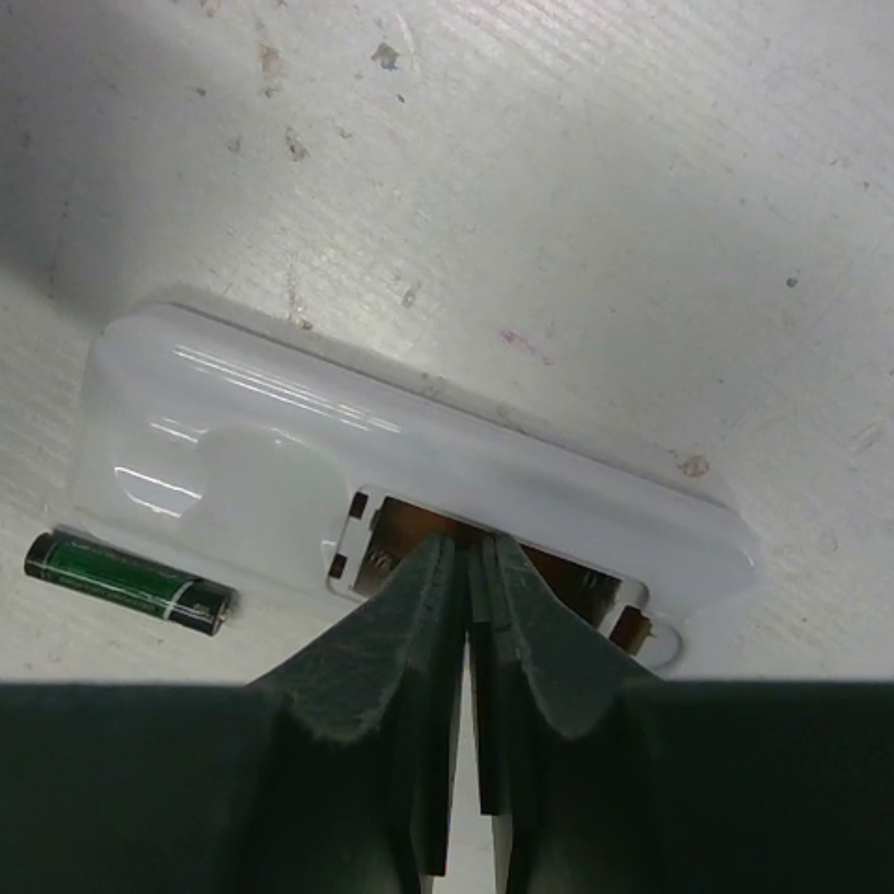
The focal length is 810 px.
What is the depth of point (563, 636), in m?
0.093
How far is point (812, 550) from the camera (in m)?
0.165
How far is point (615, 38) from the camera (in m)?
0.134
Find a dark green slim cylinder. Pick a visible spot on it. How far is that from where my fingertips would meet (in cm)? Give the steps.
Where the fingertips would meet: at (465, 545), depth ≈ 14.9 cm
Dark green slim cylinder: at (73, 563), depth ≈ 17.2 cm
Ahead = object depth - fingertip depth = 17.2 - 14.9 = 2.3 cm
Right of the fingertips ≈ -8.4 cm
Down from the fingertips ≈ 0.7 cm
Total distance = √(ahead² + right² + down²) = √(2.3² + (-8.4)² + 0.7²) = 8.7 cm
